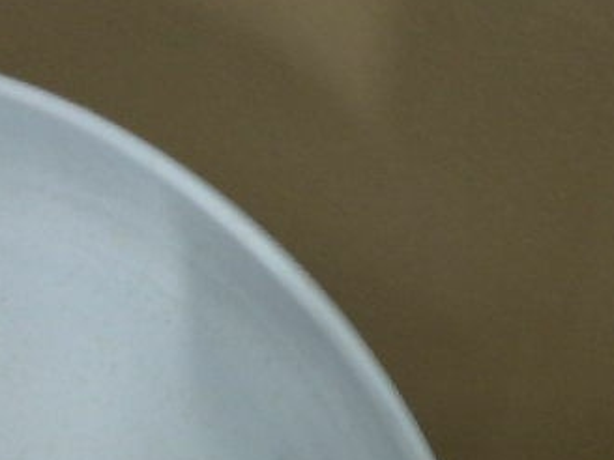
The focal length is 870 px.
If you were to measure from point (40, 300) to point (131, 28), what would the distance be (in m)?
0.056

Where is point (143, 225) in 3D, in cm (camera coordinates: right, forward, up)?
(-3.0, 16.6, 0.1)

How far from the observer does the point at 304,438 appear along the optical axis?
6.40 inches

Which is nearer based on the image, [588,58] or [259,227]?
[588,58]

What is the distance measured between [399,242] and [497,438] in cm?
4.4

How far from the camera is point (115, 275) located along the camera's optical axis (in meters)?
0.171

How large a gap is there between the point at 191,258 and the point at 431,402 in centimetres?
5.4

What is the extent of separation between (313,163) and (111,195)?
0.125ft

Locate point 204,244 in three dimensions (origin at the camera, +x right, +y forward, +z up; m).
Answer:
(-0.018, 0.162, -0.003)

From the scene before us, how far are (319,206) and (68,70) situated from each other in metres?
0.057

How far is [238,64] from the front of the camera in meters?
0.169

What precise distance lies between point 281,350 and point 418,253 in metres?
0.032

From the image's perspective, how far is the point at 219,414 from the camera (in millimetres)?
170

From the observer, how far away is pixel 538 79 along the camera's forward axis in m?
0.155

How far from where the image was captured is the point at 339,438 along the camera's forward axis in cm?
15.8

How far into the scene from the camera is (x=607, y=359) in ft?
0.524

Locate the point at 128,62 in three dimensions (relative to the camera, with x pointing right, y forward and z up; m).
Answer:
(-0.034, 0.174, 0.033)

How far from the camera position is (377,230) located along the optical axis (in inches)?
6.57

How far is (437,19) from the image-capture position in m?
0.157
